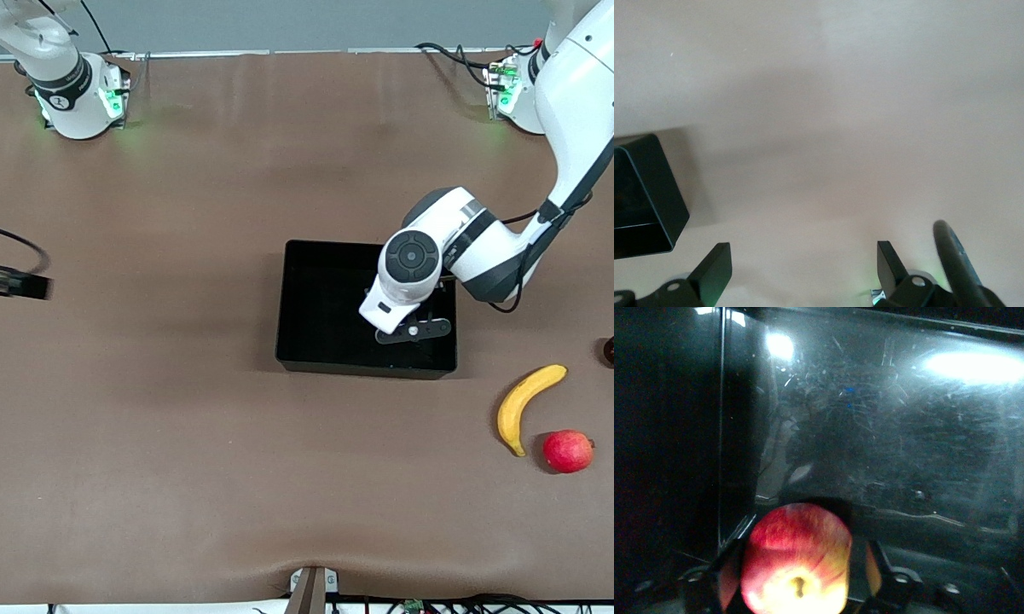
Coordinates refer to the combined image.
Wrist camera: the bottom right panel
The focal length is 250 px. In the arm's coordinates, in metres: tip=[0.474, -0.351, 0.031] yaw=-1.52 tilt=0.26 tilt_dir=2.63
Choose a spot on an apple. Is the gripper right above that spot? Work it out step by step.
Apple: pixel (796, 559)
Going straight down, the gripper lands at: (805, 556)
Gap right in the image ≈ 0.002 m
Gap up in the image ≈ 0.019 m
Image right, in the arm's axes = (cos(yaw), sin(yaw)) = (cos(-1.52), sin(-1.52)) = (0.051, -0.999)
Image up, in the arm's axes = (-sin(yaw), cos(yaw)) = (0.999, 0.051)
Move = gap right · image right + gap up · image up = 0.002 · (0.051, -0.999) + 0.019 · (0.999, 0.051) = (0.019, -0.001) m
New position = tip + move = (0.474, -0.351) + (0.019, -0.001) = (0.493, -0.352) m
Distance to move = √(0.019² + (-0.001)²) = 0.019 m
Lined up (within 0.02 m)? 0.019 < 0.02, so yes
